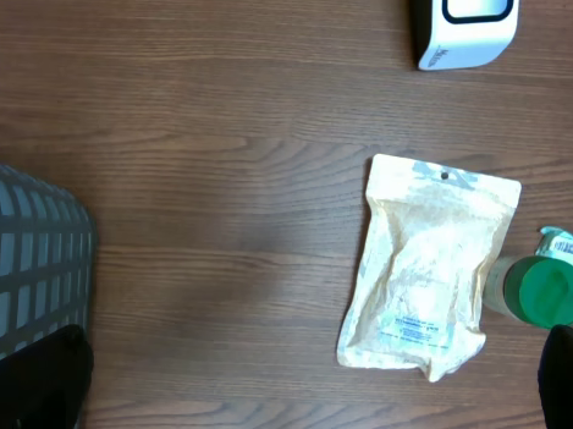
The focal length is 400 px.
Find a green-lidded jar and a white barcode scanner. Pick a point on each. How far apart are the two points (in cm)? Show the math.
Green-lidded jar: pixel (534, 284), depth ≈ 36.0 cm
White barcode scanner: pixel (464, 18), depth ≈ 38.4 cm
Gap across the image ≈ 26.0 cm
Depth gap = 38.4 - 36.0 = 2.4 cm
Distance = sqrt(gap across the image^2 + depth gap^2) = sqrt(26.0^2 + 2.4^2) = 26.1 cm
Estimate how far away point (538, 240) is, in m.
0.449
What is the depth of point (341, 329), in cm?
42.9
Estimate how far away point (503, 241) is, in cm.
44.6
